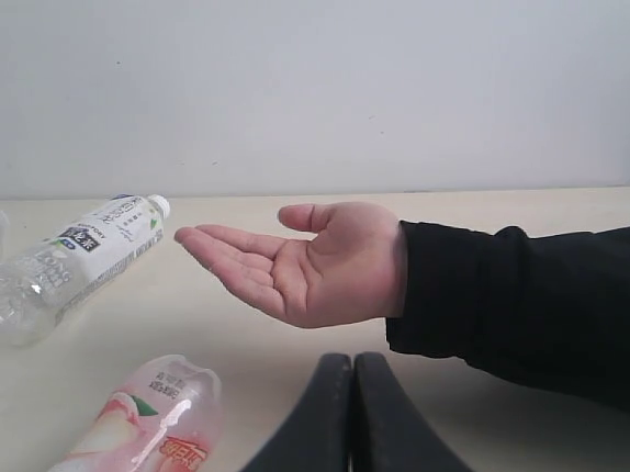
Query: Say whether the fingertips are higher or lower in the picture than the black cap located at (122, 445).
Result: higher
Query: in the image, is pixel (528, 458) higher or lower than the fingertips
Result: lower
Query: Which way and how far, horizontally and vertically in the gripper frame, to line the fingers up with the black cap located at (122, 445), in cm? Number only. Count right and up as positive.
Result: [-10.8, -11.1]
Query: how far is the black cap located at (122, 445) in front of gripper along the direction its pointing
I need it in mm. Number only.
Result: 113
